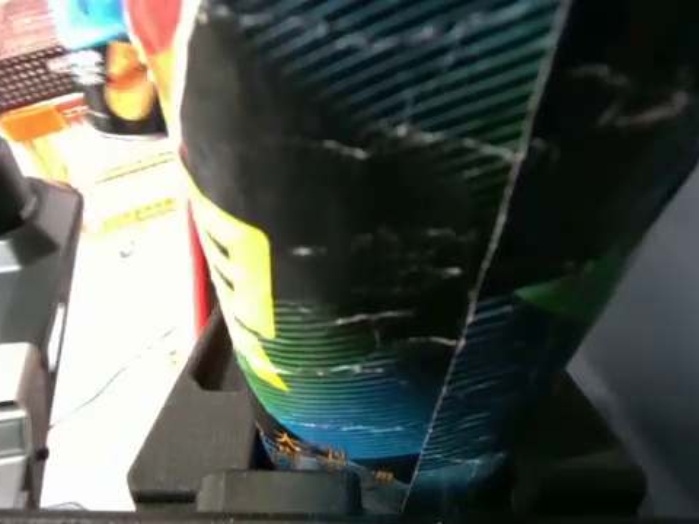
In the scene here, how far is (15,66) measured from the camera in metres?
0.57

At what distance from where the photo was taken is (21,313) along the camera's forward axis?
0.35m

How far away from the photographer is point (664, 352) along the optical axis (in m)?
0.21

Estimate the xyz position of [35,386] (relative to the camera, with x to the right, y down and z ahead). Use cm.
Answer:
(-22.2, 8.8, 32.4)

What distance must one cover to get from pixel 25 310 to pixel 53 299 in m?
0.02

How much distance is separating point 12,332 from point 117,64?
24.1 centimetres

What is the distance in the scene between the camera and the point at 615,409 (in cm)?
19.4

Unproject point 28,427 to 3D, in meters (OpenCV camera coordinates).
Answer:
(-0.215, 0.111, 0.306)

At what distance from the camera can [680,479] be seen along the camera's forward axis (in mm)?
174

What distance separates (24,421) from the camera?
303mm

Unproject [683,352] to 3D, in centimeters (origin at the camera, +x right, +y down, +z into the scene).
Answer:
(14.1, 3.9, 20.8)

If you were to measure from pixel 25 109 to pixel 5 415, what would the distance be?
47.2 cm

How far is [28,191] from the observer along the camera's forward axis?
395 millimetres

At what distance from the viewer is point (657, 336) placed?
21.4 cm

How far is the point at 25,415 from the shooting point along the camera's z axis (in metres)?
0.30

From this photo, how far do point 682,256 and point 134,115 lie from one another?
0.28 metres
